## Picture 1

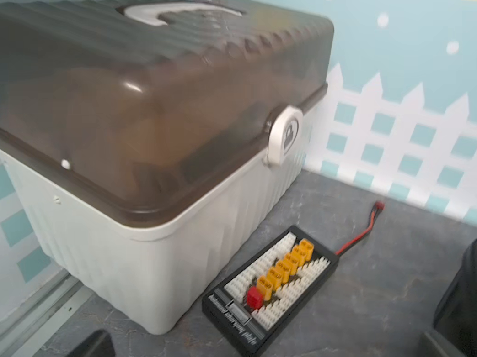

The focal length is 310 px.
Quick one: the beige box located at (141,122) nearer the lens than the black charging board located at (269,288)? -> Yep
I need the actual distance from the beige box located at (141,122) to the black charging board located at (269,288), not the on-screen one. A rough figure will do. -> Approx. 19cm
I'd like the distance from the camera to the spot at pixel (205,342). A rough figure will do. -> Approx. 27cm
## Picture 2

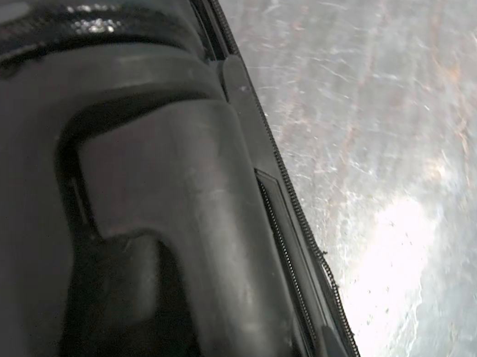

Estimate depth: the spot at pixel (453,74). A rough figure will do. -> Approx. 24cm
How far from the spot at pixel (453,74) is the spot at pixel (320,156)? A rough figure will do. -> Approx. 13cm
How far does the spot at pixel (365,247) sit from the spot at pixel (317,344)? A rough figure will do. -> Approx. 20cm
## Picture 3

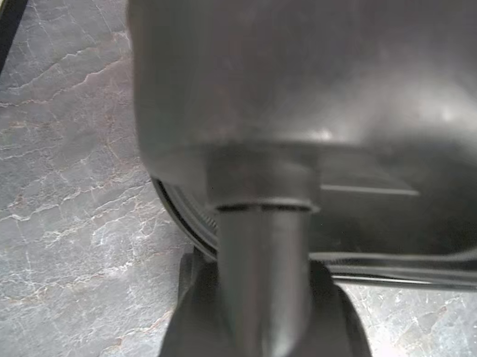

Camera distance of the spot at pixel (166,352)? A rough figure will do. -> Approx. 6cm
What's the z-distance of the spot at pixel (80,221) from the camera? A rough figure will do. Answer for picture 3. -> Approx. 24cm
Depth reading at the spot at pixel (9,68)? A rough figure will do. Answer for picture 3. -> Approx. 25cm
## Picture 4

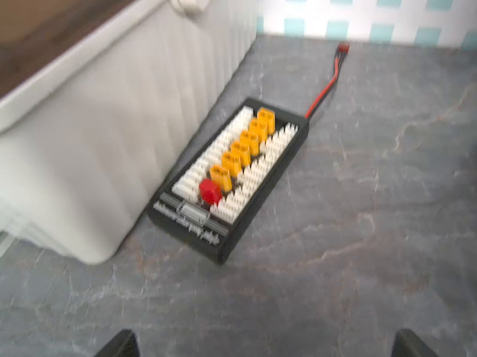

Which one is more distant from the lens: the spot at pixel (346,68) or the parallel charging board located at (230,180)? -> The spot at pixel (346,68)
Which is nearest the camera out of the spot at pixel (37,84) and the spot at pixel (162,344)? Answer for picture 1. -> The spot at pixel (37,84)
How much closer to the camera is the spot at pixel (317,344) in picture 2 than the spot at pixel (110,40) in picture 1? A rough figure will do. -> 11cm
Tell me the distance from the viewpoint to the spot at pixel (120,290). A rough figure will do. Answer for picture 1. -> Approx. 25cm
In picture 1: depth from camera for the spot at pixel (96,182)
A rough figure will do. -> Approx. 19cm
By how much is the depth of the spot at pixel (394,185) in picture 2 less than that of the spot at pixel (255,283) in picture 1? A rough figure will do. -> 5cm
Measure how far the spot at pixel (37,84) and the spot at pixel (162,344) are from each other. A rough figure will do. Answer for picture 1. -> Approx. 21cm
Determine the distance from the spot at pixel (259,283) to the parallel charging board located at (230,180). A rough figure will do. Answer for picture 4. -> Approx. 7cm
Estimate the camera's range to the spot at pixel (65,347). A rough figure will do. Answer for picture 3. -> Approx. 23cm
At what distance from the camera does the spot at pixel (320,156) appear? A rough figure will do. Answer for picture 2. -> Approx. 26cm
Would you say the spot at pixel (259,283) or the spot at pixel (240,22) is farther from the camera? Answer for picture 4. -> The spot at pixel (240,22)
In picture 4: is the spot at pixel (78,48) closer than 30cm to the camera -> Yep
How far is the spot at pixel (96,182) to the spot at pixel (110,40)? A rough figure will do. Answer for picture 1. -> Approx. 8cm
